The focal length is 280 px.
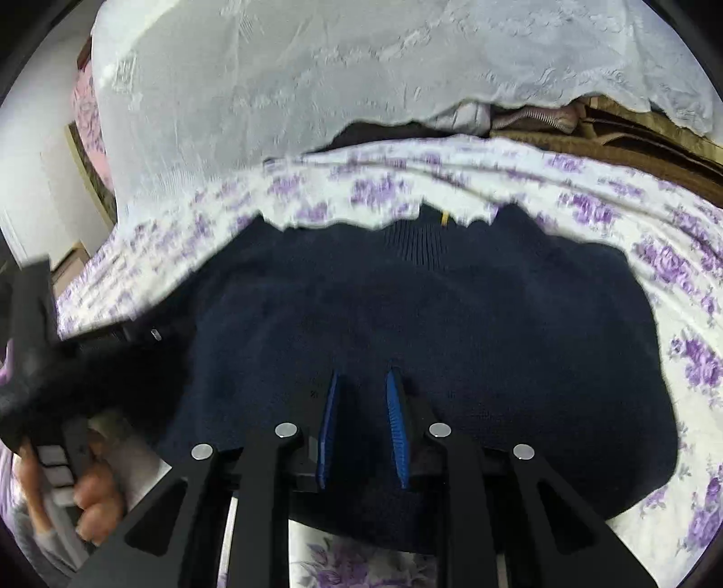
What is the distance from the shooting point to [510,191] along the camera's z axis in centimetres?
21.5

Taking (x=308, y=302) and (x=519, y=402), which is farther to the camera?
(x=308, y=302)

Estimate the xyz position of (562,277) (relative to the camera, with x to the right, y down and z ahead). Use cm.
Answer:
(11.4, -1.7, 12.9)

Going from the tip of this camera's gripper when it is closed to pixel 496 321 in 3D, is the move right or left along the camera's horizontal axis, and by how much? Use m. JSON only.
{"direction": "right", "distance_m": 0.063}

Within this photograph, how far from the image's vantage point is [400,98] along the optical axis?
385mm

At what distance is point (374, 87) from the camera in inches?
15.11

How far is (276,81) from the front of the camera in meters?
0.400

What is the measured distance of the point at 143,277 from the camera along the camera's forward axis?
321mm

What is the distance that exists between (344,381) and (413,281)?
2.63 inches

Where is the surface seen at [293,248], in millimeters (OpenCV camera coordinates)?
(-55, -46, 208)

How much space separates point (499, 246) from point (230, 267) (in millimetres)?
200

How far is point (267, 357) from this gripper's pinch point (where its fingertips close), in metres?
0.055

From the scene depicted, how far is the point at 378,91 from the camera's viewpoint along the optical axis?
0.387 m

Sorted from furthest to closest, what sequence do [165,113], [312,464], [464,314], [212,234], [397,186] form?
1. [165,113]
2. [212,234]
3. [397,186]
4. [464,314]
5. [312,464]

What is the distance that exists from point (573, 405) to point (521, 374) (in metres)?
0.029

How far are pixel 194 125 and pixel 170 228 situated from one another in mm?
292

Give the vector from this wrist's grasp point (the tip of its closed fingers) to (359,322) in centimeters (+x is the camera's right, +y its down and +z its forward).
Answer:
(-0.3, -2.9, 1.3)

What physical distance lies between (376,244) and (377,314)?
0.062 meters

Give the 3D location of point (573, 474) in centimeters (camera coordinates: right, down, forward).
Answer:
(8.2, 6.6, 7.0)

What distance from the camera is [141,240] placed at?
524mm

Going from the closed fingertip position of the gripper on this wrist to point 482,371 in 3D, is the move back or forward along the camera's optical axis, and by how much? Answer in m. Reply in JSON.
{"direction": "back", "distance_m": 0.019}

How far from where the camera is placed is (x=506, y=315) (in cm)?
12.4

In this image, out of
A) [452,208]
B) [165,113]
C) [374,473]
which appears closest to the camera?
[374,473]

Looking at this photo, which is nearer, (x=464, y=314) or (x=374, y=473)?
(x=374, y=473)

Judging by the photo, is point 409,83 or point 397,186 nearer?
point 397,186

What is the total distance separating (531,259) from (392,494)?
0.147m

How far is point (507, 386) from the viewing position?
0.102m
